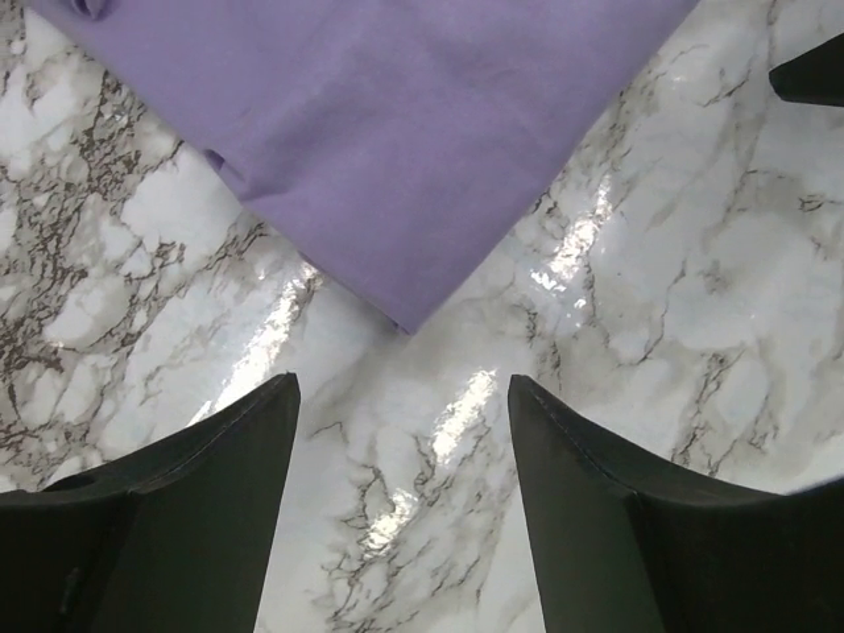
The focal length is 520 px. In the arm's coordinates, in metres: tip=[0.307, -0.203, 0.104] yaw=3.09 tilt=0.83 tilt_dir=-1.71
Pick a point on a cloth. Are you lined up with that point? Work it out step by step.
Cloth: at (391, 131)
Where the gripper would land if lowered straight down: (392, 354)
Error right in the image ≈ -0.002 m
Error up in the image ≈ 0.091 m
Image right, in the arm's axes = (cos(yaw), sin(yaw)) = (cos(3.09), sin(3.09)) = (-0.999, 0.052)
Image up, in the arm's axes = (-sin(yaw), cos(yaw)) = (-0.052, -0.999)
Move = error right × image right + error up × image up = -0.002 × (-0.999, 0.052) + 0.091 × (-0.052, -0.999) = (-0.003, -0.091) m
New position = tip + move = (0.307, -0.203) + (-0.003, -0.091) = (0.304, -0.294) m
Length of the move = √((-0.003)² + (-0.091)²) = 0.091 m
Lined up (within 0.02 m)? 0.091 ≥ 0.02, so no
